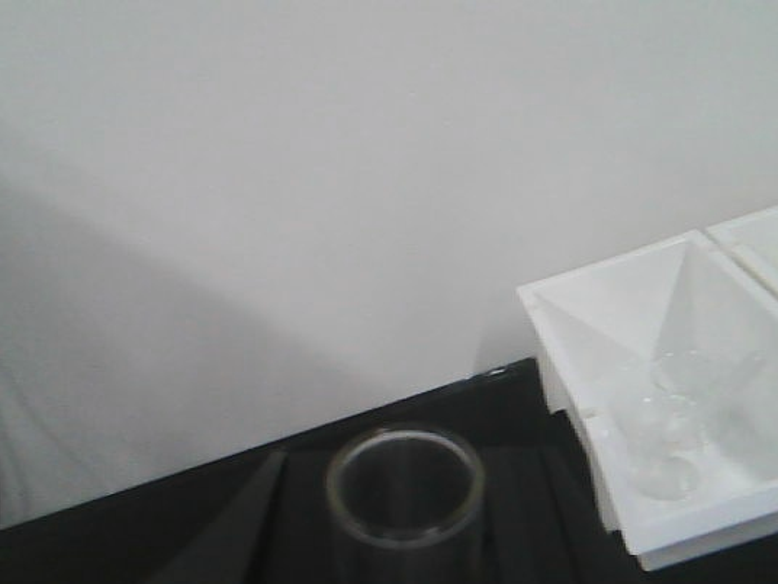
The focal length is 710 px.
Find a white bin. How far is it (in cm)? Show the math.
Position in the image: (666, 298)
Endpoints: (654, 245), (748, 539)
Size in the image = sqrt((748 - 654)^2 + (539 - 245)^2) = 309 px
Actual size ≈ 23.9 cm
Distance from the camera = focal length * actual size / size in the image = 710 * 23.9 / 309 = 54.9 cm
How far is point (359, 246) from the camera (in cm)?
62.5
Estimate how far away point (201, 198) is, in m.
0.589
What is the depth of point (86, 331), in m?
0.635
